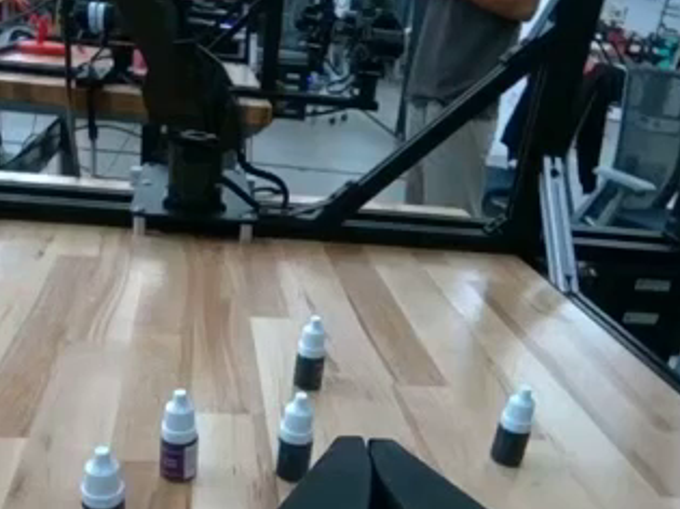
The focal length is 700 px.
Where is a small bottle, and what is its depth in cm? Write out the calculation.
Pixel: (180, 413)
Edge pixels: (179, 389), (179, 482)
Size in the image = 482 - 389 = 93 px
True size ≈ 4.9 cm
Distance from the camera = focal length · true size / size in the image = 700 · 4.9 / 93 = 36.9 cm
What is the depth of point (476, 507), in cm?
8.0
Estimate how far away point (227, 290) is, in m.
0.59
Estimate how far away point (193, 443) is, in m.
0.36
